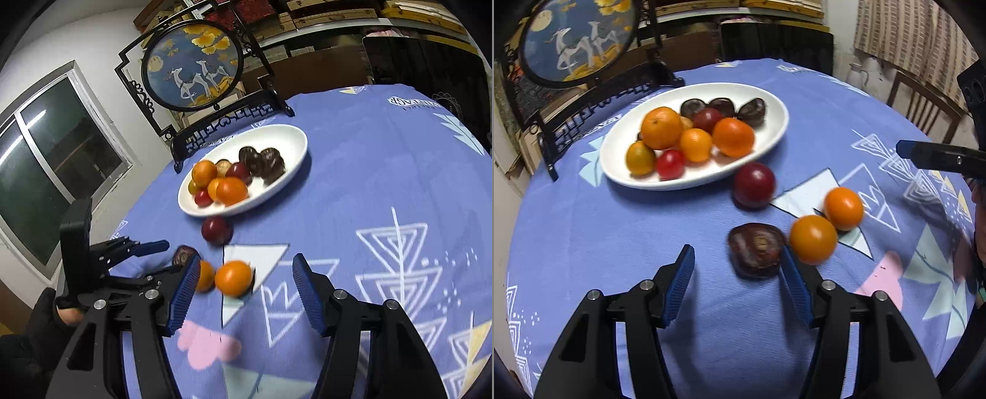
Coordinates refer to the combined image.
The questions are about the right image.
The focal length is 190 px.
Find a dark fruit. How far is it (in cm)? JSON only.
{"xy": [756, 250], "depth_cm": 12.3}
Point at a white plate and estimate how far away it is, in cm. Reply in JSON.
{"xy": [771, 101], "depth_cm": 24.5}
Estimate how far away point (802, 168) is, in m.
0.201
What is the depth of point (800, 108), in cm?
29.6
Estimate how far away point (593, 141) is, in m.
0.281
